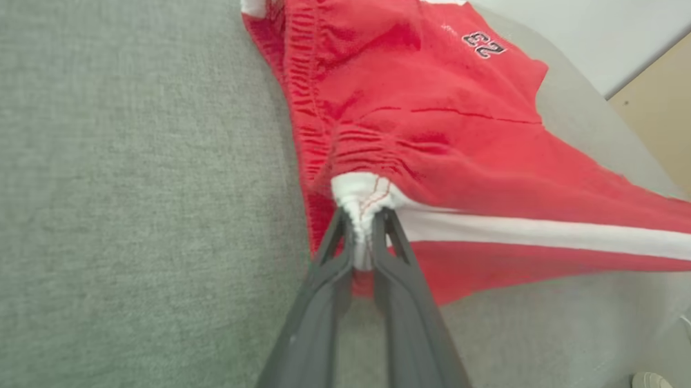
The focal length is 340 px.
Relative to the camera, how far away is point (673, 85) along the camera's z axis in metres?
1.03

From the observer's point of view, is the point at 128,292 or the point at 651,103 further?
the point at 651,103

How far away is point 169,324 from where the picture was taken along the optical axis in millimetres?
111

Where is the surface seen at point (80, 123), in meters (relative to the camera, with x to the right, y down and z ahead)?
(-0.100, -0.027, 0.128)

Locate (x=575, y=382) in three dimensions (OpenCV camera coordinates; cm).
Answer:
(13.9, 11.5, 18.8)

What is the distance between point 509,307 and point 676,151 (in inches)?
52.20

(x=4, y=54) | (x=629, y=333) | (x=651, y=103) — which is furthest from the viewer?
(x=651, y=103)

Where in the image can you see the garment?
[538,232]

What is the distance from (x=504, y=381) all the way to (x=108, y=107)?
0.732ft

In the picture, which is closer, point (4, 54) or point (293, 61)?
point (4, 54)

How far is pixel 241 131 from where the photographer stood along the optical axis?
157 millimetres

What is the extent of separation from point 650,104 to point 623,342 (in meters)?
1.27

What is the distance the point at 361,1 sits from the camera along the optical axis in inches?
7.61

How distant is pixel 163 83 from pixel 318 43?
3.20 inches

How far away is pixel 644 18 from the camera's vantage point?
88.4 centimetres

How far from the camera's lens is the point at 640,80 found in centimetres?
110.3

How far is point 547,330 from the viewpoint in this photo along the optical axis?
0.633 ft

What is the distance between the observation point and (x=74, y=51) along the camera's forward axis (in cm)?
14.2
